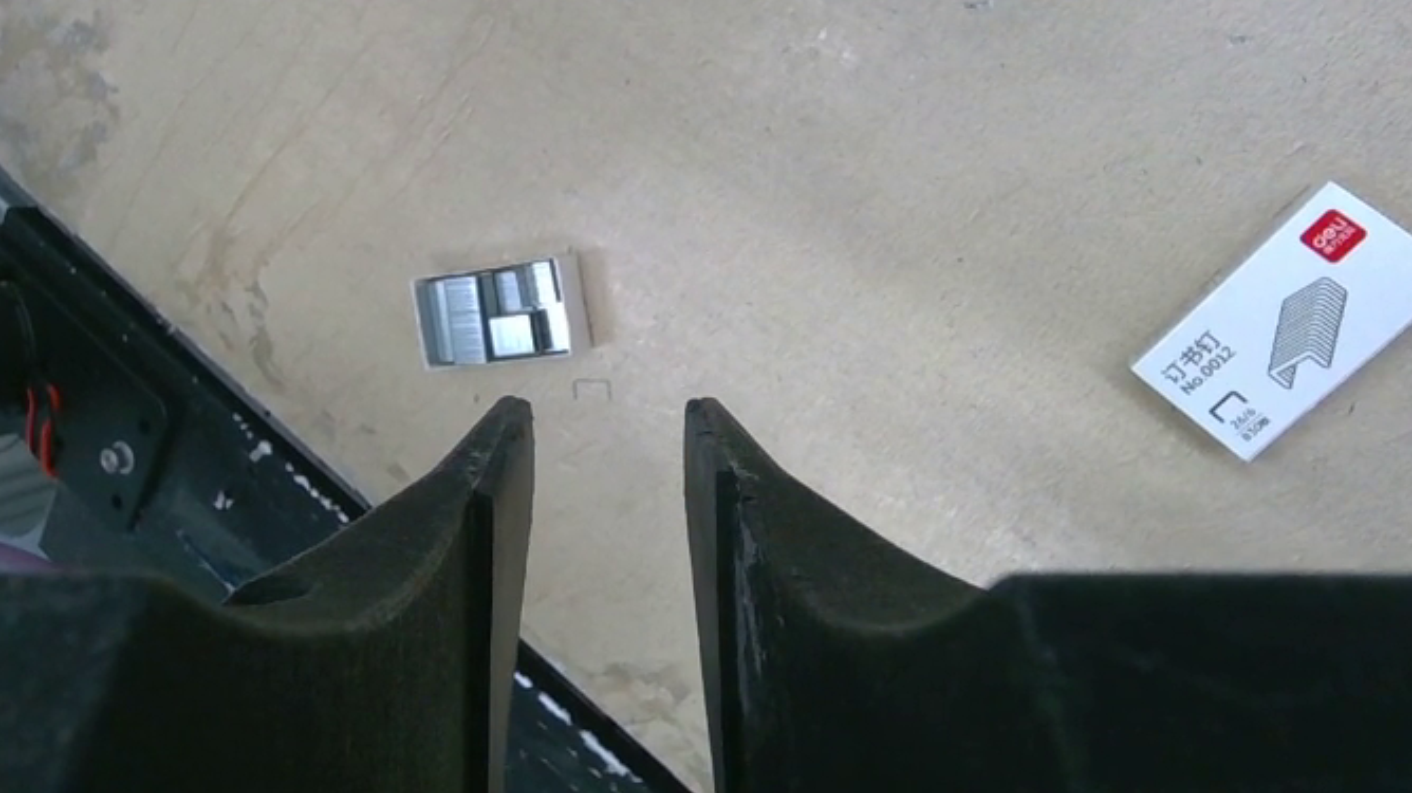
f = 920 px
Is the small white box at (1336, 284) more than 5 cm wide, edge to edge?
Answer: No
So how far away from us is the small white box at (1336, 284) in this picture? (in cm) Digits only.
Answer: 18.6
